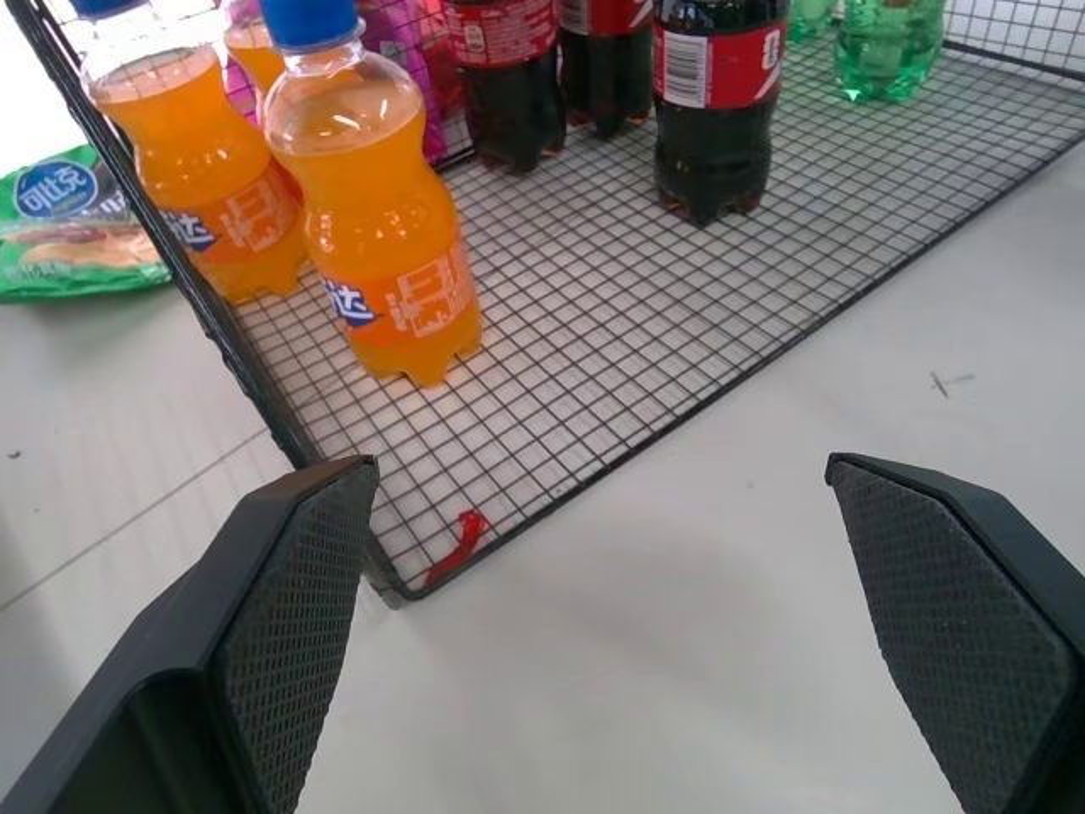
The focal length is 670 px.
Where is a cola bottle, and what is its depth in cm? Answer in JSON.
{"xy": [717, 50], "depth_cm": 27.6}
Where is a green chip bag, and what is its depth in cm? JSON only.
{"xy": [73, 241], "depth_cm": 37.0}
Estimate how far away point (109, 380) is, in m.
0.330
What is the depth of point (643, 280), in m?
0.324
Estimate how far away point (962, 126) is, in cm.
37.5
